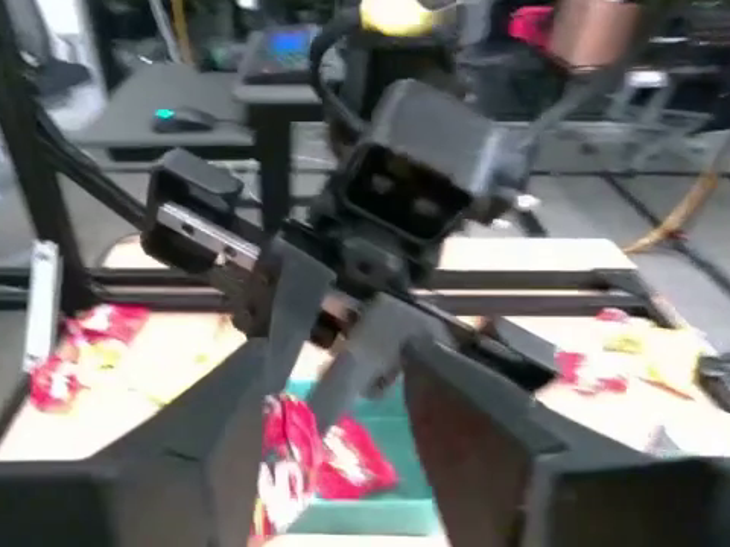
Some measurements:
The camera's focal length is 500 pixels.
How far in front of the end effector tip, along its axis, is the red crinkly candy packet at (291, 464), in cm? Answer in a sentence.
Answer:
Projected onto the approach axis, the distance from the fingertips to the red crinkly candy packet at (291, 464) comes to 2.3cm.
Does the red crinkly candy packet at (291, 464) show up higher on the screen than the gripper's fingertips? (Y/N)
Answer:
N.
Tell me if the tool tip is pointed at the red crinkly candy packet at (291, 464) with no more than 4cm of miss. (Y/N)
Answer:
N
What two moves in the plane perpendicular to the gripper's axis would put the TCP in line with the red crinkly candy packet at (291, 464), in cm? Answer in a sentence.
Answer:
To center the red crinkly candy packet at (291, 464) on the tool axis, the gripper moves 1.2cm left and 5.0cm down.
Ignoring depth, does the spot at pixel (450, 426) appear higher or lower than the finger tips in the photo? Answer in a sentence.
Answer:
In the photo, the spot at pixel (450, 426) appears lower than the finger tips.
